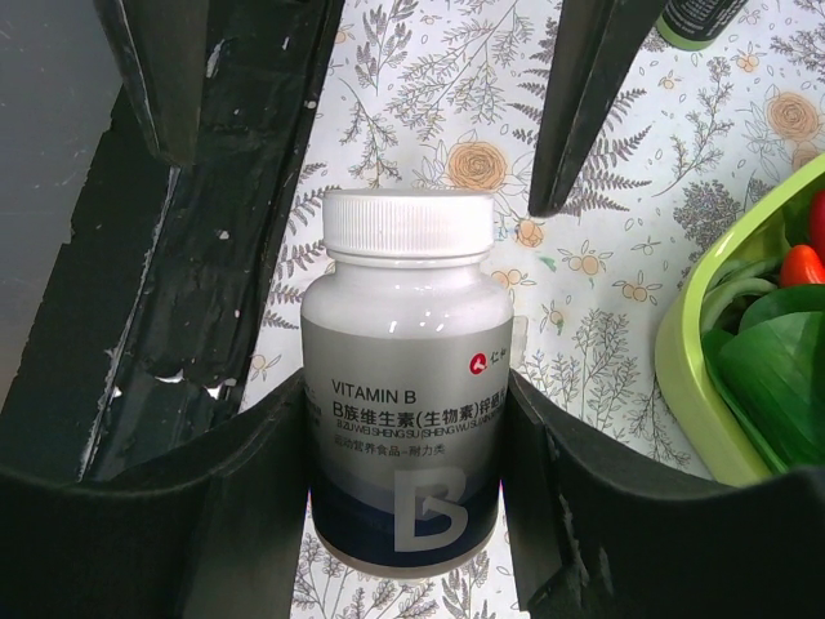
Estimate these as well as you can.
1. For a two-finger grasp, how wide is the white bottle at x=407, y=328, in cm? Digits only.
4.5
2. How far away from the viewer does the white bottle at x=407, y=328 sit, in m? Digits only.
0.100
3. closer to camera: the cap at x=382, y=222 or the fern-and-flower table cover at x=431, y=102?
cap
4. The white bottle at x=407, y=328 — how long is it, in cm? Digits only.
8.6
